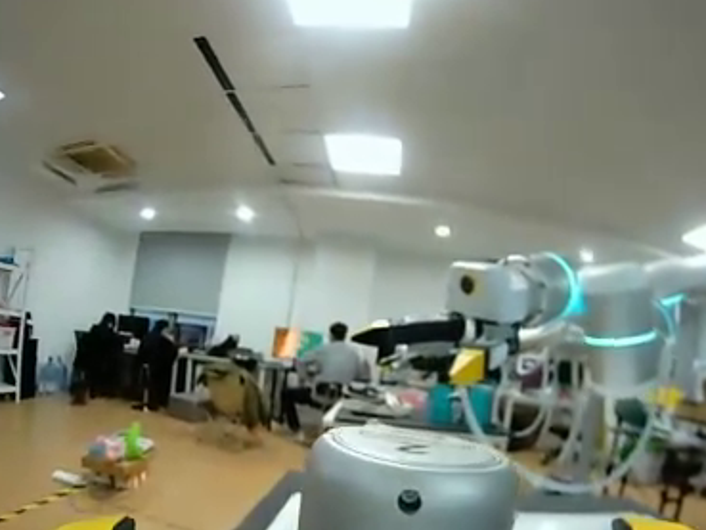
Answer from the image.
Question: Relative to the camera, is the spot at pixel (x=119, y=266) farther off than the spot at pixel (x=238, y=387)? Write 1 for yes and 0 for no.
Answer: 1

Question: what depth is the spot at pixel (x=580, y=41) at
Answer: 1.62m.

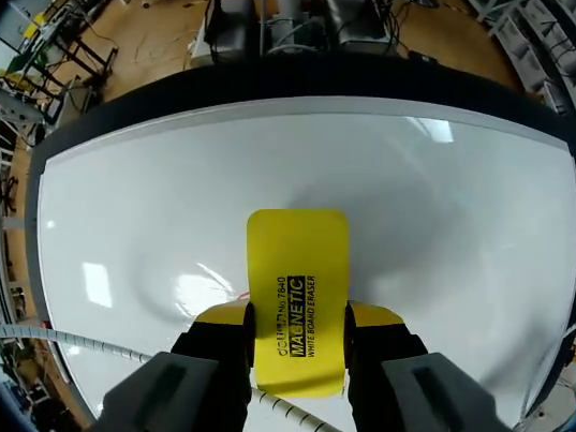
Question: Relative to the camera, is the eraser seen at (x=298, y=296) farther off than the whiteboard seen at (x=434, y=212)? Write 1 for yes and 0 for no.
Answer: 0

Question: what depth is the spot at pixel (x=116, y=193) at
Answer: 0.17m.

